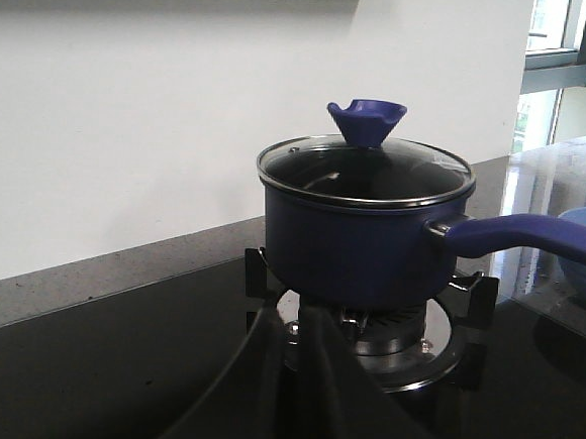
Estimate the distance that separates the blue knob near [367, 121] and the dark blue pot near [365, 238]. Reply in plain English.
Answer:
It comes to 0.083 metres.
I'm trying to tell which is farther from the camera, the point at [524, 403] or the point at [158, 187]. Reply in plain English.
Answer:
The point at [158, 187], it's more distant.
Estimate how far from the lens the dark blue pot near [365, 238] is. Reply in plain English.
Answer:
0.328 metres, roughly.
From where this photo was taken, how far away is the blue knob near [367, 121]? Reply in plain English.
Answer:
Roughly 0.346 metres from the viewpoint.
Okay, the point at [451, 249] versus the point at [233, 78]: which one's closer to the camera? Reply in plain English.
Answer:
The point at [451, 249] is in front.
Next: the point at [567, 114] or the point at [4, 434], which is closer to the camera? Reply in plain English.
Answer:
the point at [4, 434]
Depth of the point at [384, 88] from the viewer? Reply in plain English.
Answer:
0.709 metres, roughly.
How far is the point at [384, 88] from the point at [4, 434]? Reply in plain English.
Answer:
It's about 0.592 metres.
